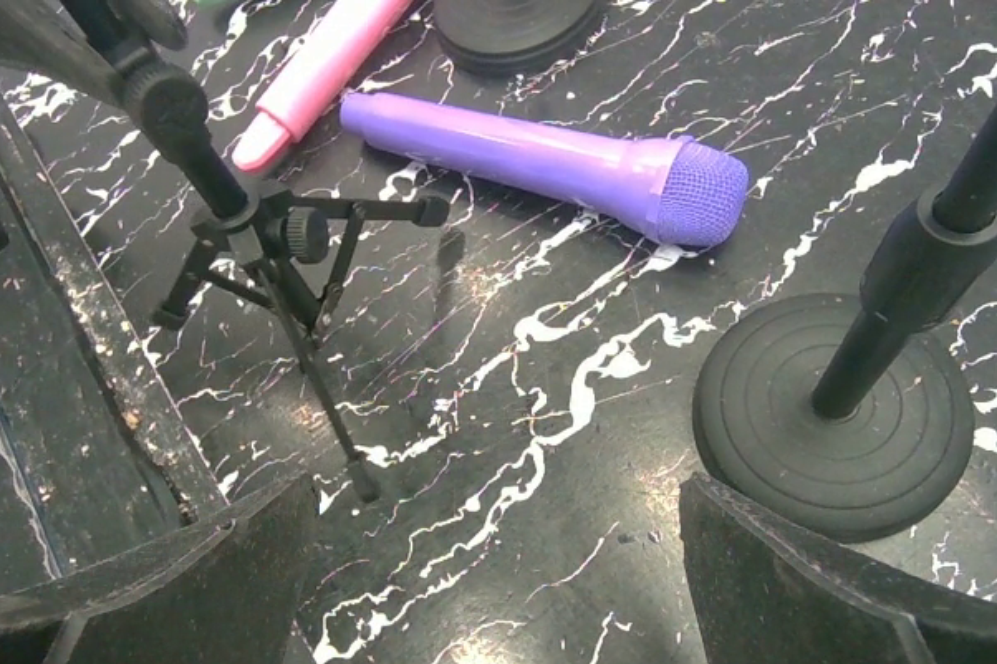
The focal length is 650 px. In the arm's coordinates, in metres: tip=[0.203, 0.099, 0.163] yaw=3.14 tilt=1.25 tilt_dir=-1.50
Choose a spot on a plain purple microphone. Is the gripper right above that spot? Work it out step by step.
Plain purple microphone: at (678, 189)
Where the gripper would land: (573, 571)
Error right in the image ≈ 0.059 m
Error up in the image ≈ 0.156 m
Image right, in the arm's axes = (cos(yaw), sin(yaw)) = (cos(3.14), sin(3.14)) = (-1.000, 0.002)
Image up, in the arm's axes = (-sin(yaw), cos(yaw)) = (-0.002, -1.000)
Move = error right × image right + error up × image up = 0.059 × (-1.000, 0.002) + 0.156 × (-0.002, -1.000) = (-0.059, -0.156) m
Goal = tip + move = (0.203, 0.099) + (-0.059, -0.156) = (0.144, -0.057) m
Distance to move = √((-0.059)² + (-0.156)²) = 0.167 m
Lined up (within 0.02 m)? 0.167 ≥ 0.02, so no
